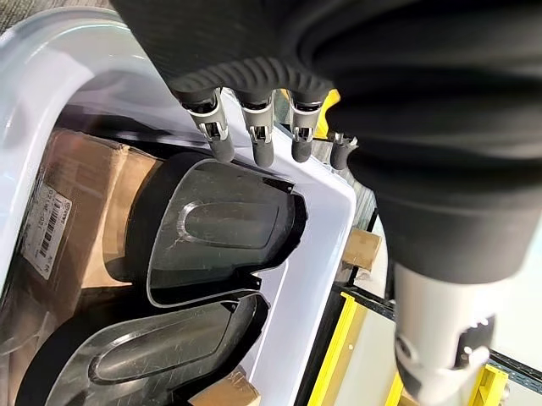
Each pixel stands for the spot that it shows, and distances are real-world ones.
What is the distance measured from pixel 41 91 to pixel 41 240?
0.160 m

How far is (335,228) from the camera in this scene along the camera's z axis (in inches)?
16.76

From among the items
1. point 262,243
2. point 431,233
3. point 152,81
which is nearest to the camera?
point 431,233

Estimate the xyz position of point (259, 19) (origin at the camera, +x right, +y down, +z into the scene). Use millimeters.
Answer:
(-4, -45, 60)

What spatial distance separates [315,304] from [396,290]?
0.361m

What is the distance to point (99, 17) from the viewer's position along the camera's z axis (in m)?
0.113

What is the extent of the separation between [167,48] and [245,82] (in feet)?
0.076

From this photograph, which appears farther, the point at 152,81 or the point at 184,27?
the point at 152,81

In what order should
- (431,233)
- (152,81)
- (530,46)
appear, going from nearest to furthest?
(530,46), (431,233), (152,81)

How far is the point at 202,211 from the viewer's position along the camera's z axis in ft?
0.921

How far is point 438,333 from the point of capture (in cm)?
6.7

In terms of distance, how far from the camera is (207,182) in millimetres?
272

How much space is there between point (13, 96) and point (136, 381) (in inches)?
10.44

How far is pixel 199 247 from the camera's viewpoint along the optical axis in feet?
0.951

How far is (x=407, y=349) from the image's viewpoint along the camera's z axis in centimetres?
7.7

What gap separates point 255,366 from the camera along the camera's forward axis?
421 millimetres

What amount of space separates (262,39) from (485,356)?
0.103 metres

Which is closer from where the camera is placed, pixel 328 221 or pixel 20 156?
pixel 20 156

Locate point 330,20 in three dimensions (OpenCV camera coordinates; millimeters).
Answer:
(11, -41, 55)

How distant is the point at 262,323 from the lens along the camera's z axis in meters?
0.387

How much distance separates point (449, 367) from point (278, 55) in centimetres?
9.1

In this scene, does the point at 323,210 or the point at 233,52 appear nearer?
the point at 233,52

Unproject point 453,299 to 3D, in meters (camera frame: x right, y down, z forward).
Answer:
(0.042, 0.019, 0.062)
